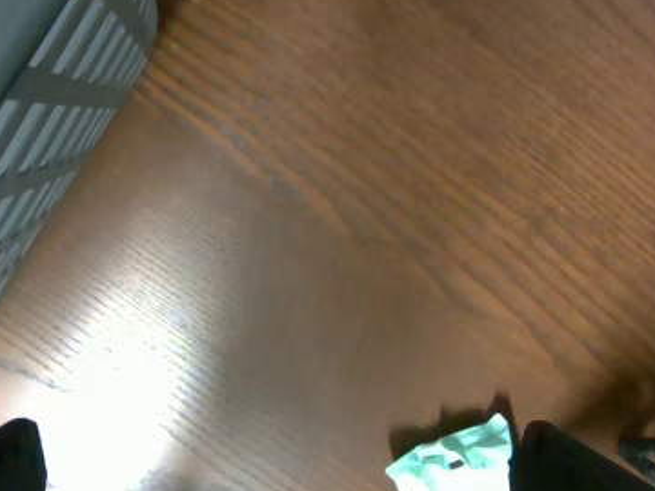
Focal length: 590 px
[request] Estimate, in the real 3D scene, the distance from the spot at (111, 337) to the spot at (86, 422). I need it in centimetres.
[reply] Approx. 6.2 cm
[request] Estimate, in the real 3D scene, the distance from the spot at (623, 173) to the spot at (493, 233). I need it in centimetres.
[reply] Approx. 9.0 cm
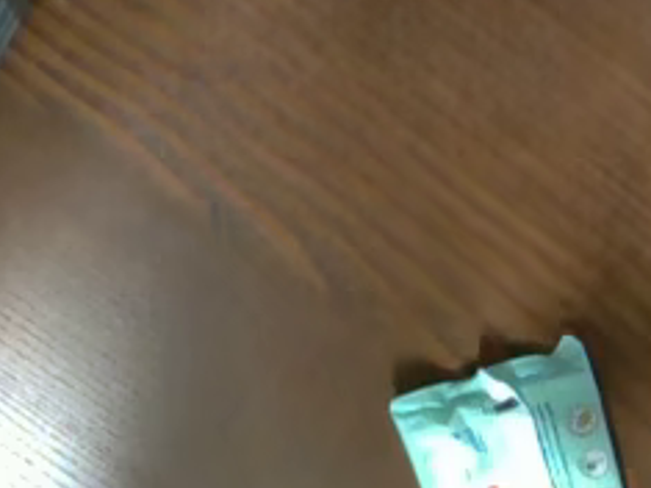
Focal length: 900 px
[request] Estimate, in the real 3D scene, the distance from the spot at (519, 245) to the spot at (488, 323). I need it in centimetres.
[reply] Approx. 3.5 cm
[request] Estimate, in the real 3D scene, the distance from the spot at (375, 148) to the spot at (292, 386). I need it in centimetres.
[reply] Approx. 10.5 cm
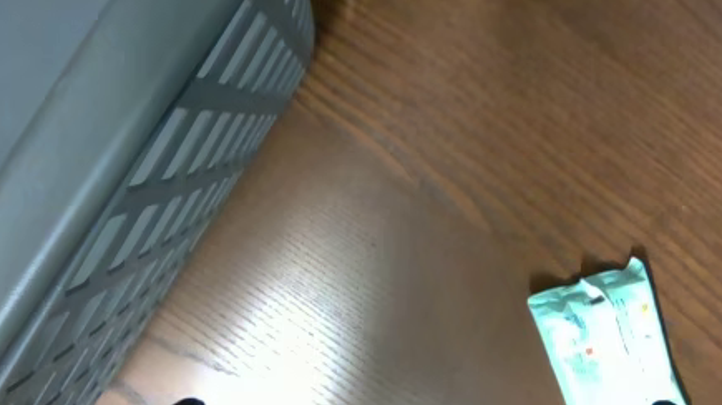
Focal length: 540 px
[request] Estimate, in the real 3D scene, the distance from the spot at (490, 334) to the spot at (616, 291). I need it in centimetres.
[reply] Approx. 9.2 cm
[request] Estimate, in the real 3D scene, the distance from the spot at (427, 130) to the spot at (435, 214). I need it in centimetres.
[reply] Approx. 5.8 cm
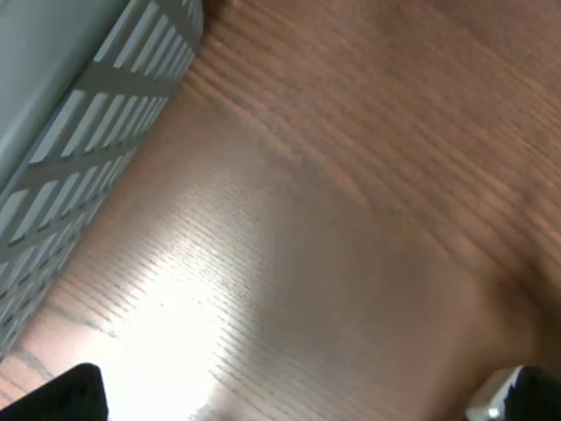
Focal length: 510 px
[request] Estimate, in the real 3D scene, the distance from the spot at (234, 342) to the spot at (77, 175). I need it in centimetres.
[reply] Approx. 21.3 cm
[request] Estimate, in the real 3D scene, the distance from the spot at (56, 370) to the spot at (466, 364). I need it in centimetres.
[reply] Approx. 32.1 cm
